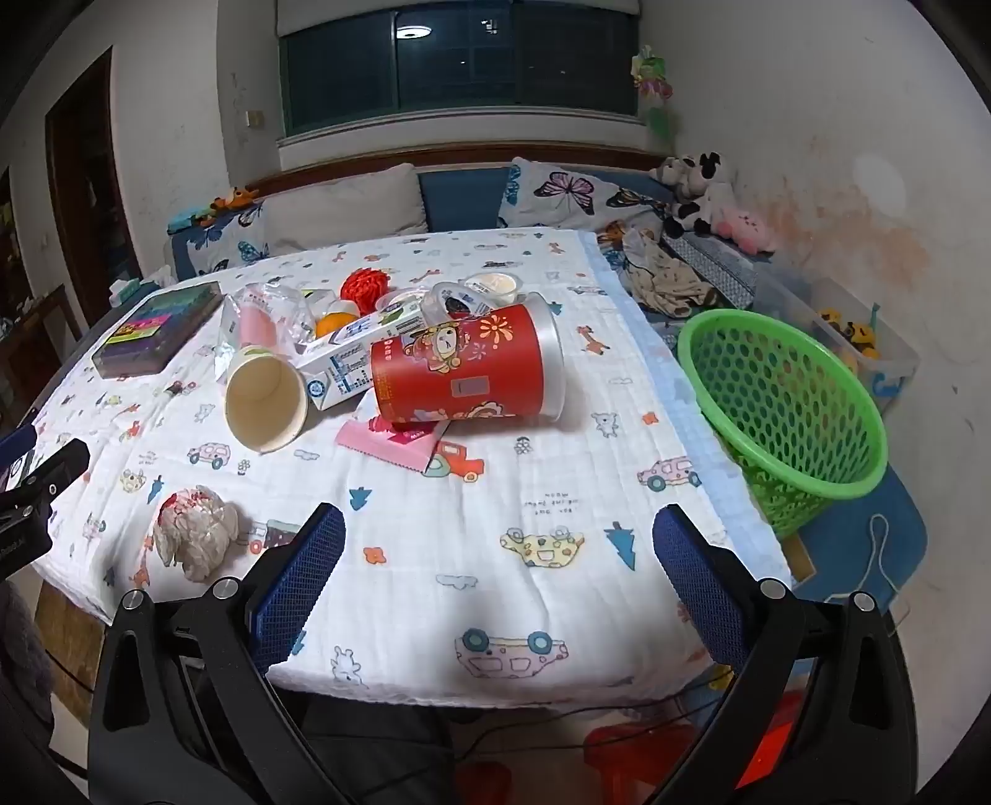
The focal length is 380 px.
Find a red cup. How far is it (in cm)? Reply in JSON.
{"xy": [493, 365], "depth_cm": 23.0}
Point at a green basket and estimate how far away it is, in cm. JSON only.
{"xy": [803, 431], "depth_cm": 38.9}
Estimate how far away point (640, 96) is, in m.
1.585
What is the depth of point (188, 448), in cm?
26.3
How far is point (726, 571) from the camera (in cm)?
7.0
